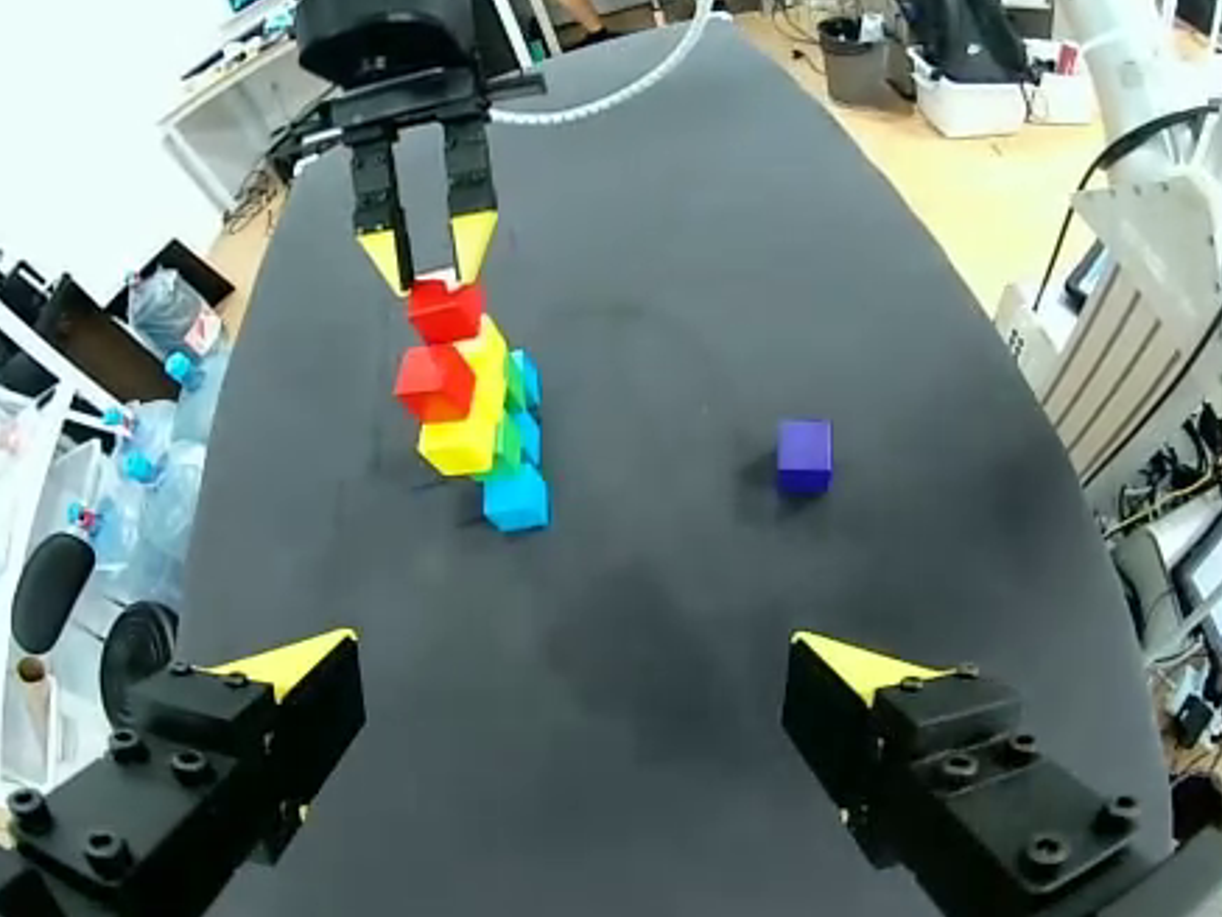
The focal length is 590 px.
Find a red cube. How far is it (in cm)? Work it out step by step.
Location: (434, 384)
Edge pixels: (395, 384), (473, 384)
Size in pixels = 473 − 395 = 78 px
Actual size ≈ 4.1 cm
Distance = focal length × actual size ÷ size in pixels = 590 × 4.1 ÷ 78 = 31.0 cm
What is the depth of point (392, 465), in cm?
42.7
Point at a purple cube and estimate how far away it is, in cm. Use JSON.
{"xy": [806, 443], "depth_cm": 30.8}
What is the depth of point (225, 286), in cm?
211.2
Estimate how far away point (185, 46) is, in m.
2.169
